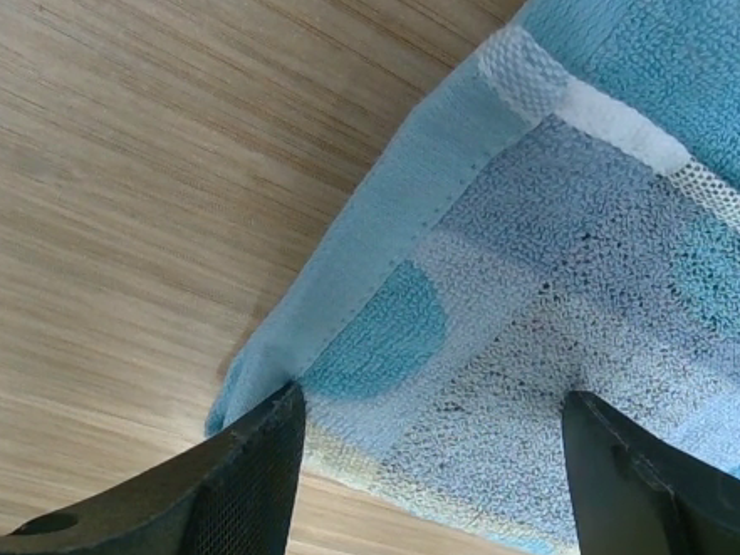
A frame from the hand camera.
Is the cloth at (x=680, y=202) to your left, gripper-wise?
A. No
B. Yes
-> A
